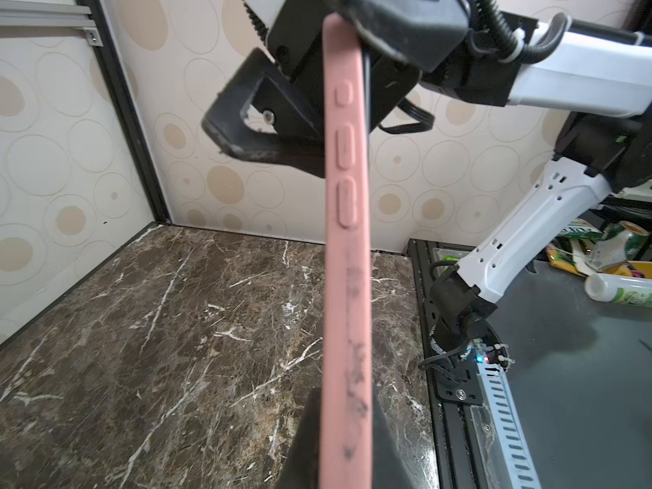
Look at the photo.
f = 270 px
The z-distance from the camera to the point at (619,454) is 14.2 inches.
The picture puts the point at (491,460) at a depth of 14.0 inches.
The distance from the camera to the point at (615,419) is 15.5 inches.
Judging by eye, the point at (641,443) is 14.6 inches from the camera.
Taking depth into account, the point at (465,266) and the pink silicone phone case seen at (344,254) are 15.6 inches apart.
